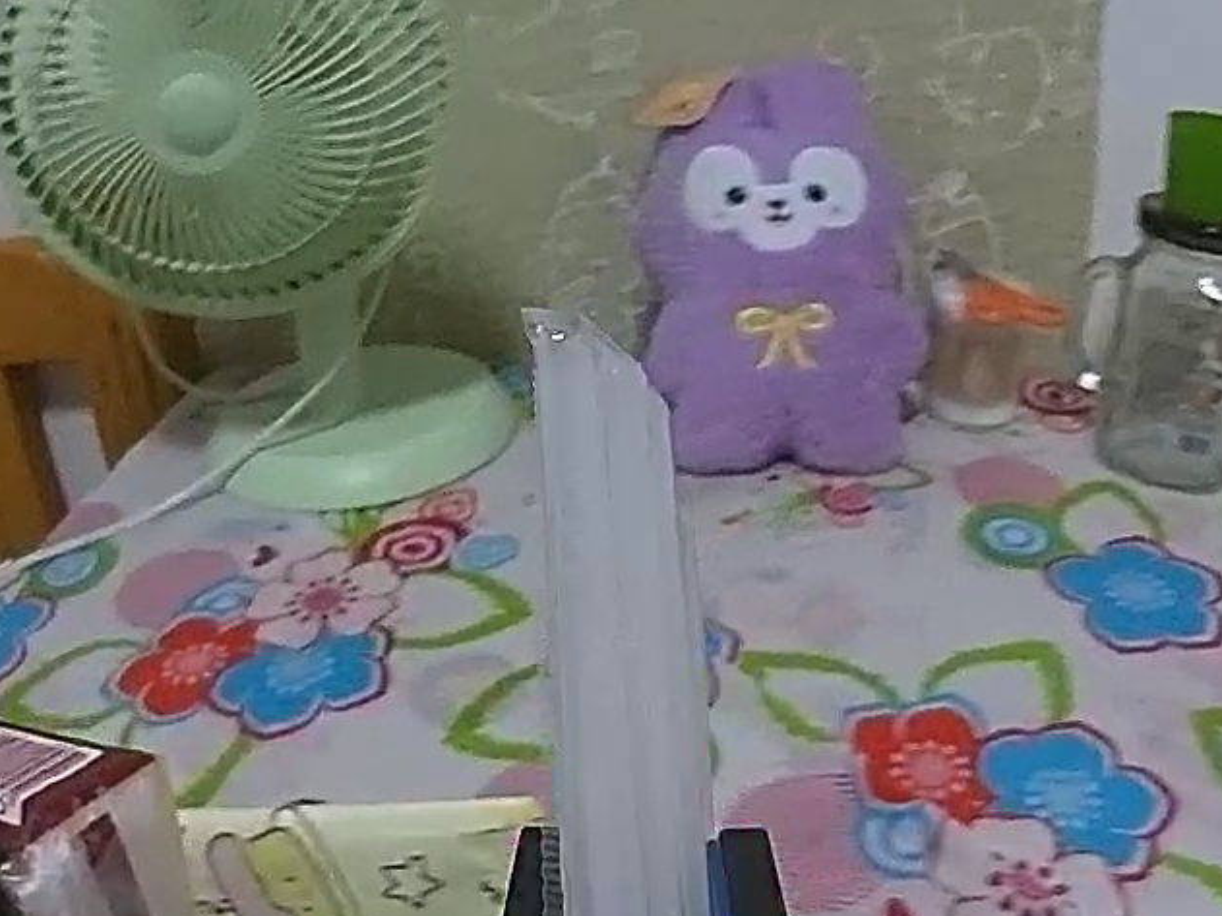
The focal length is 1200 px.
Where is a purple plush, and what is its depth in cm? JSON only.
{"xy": [767, 221], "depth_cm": 56.9}
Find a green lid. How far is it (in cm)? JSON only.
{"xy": [1221, 152], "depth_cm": 49.0}
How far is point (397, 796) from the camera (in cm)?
40.7
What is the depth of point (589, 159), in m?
0.66
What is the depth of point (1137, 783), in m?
0.39
